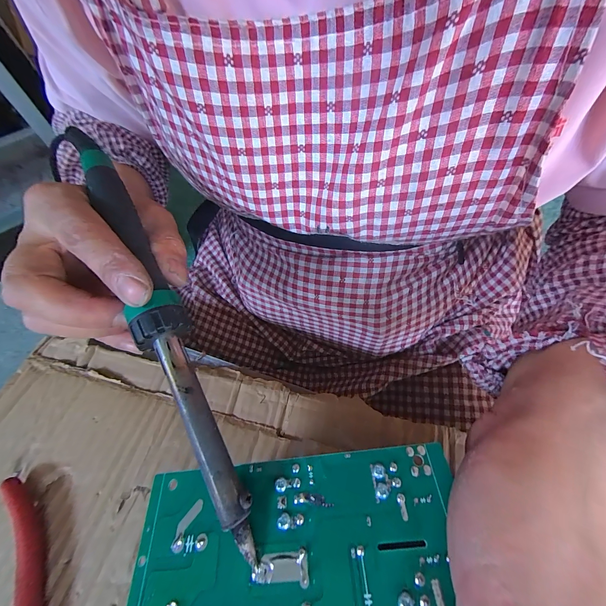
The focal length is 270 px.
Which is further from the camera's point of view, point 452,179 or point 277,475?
point 452,179

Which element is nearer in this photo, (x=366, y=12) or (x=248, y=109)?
(x=366, y=12)

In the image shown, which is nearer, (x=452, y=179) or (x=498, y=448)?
(x=498, y=448)

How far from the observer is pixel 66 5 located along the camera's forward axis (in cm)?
15.7

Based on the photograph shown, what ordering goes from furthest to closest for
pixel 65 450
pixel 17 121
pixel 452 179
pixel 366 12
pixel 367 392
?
1. pixel 17 121
2. pixel 367 392
3. pixel 65 450
4. pixel 452 179
5. pixel 366 12

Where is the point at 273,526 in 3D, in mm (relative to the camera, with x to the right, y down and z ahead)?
(-12, 89, 108)

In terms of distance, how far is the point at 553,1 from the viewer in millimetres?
96

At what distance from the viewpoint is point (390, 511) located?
106mm

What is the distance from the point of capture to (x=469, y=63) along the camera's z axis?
0.373ft

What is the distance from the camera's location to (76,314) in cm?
12.4

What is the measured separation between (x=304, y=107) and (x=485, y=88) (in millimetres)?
85

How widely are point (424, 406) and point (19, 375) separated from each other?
34.5 cm

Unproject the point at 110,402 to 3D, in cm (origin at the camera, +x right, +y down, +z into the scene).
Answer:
(-13.9, 7.2, 19.7)

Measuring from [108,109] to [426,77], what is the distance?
10.82 inches

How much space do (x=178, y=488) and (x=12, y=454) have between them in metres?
0.142

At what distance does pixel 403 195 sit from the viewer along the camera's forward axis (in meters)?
0.158

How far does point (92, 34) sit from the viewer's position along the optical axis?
0.570 ft

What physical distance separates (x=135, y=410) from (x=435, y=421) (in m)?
0.263

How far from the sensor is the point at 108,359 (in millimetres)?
220

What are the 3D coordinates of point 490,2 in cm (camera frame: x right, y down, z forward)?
(7.0, -11.2, 10.1)

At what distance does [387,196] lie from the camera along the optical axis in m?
0.161

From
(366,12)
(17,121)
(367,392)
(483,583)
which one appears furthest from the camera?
(17,121)
